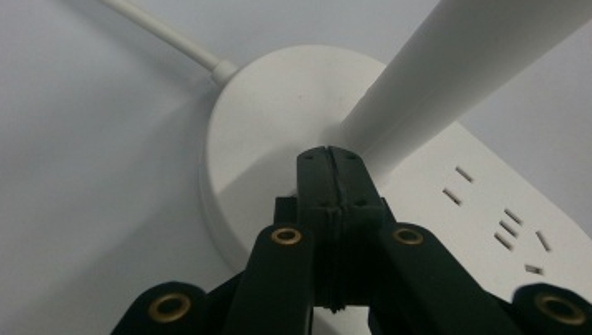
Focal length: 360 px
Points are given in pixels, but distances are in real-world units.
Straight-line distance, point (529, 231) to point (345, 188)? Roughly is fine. ~10 cm.
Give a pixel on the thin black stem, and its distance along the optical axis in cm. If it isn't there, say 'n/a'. n/a
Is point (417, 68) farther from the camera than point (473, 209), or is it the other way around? Point (473, 209).
